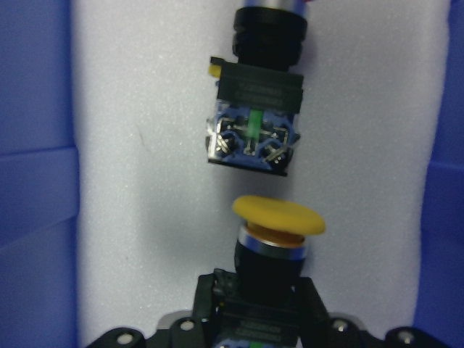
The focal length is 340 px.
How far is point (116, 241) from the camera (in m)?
0.169
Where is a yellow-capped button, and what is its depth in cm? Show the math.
Pixel: (274, 214)
Endpoints: (232, 206), (324, 224)
Size in pixels = √((324 - 232)² + (224 - 206)²) = 94 px
Real size ≈ 4.0 cm
Distance from the camera = focal length × real size / size in pixels = 340 × 4.0 / 94 = 14.5 cm
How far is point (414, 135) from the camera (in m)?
0.161
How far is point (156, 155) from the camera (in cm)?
16.4
